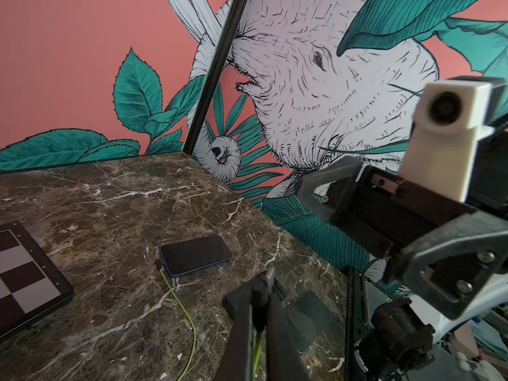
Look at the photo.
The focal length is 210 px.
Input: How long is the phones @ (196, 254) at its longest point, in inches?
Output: 5.7 in.
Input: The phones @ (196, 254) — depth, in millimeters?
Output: 449 mm, roughly.
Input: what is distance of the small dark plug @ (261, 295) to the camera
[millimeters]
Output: Around 84 mm.
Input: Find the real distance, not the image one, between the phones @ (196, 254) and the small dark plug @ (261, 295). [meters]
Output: ~0.401 m
